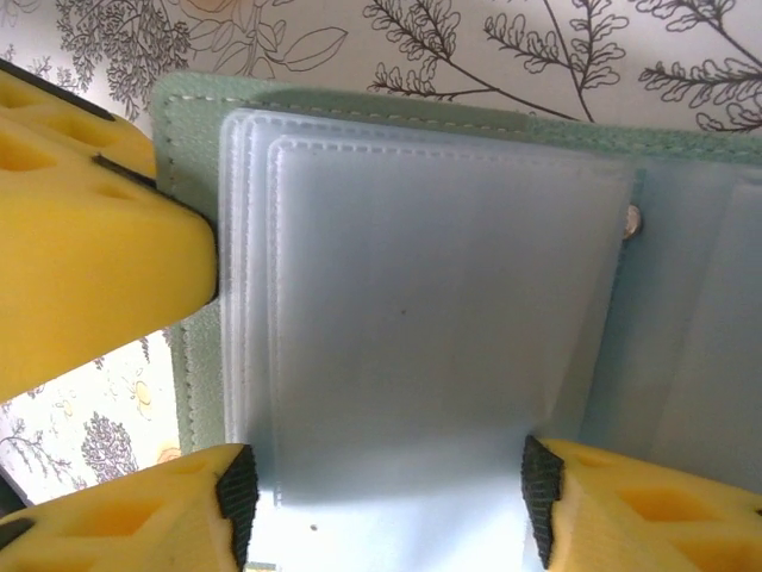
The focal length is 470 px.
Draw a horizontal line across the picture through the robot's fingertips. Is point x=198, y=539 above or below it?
Below

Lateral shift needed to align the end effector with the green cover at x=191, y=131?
3.1 centimetres left

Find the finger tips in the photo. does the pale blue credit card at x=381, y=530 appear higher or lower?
Lower

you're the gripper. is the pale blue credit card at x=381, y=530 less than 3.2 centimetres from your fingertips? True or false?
True

